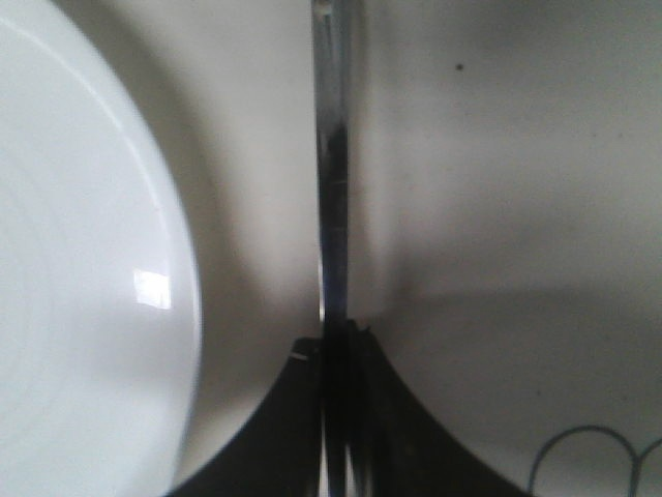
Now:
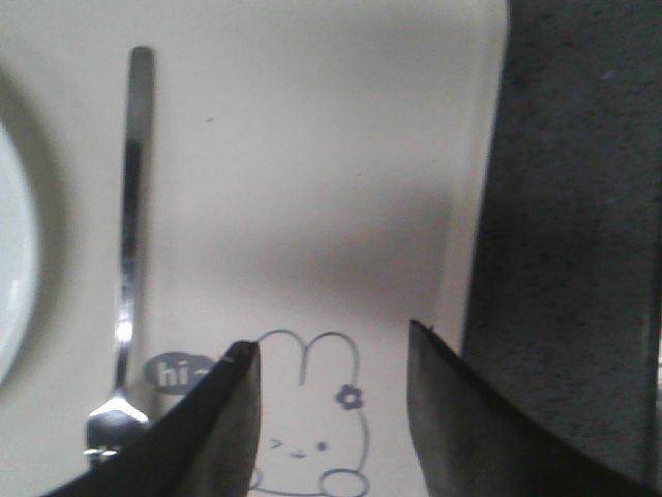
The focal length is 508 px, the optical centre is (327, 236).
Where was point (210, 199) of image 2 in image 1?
[468, 207]
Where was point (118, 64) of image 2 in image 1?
out of view
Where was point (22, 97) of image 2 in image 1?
[165, 49]
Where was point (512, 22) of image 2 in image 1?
out of view
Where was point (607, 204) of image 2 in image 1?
out of view
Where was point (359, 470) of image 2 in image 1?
out of view
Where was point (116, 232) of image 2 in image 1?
[313, 264]
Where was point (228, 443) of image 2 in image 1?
on the gripper
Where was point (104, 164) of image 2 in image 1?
[295, 153]
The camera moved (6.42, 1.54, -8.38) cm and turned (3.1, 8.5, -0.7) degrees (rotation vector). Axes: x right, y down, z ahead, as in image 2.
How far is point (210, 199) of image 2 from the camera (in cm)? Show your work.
In image 1: (468, 207)
Lens distortion: small
With the camera's turn undone = (468, 207) rotated by (-3.1, -8.5, 0.7) degrees = (389, 236)
Shift in x = 389 - 210 = 179 px
Pixels from centre = 389 - 327 = 62 px
Depth = (focal length · move right - pixels from centre · move ahead) / shift = (508 · 6.42 - 62 · (-8.38)) / 179 = (3261.36 - (-519.56)) / 179 = 3780.92 / 179 = 21.1 cm
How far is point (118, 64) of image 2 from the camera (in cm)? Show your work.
In image 1: out of view, so can't triangulate
Estimated depth ≈ 20.6 cm
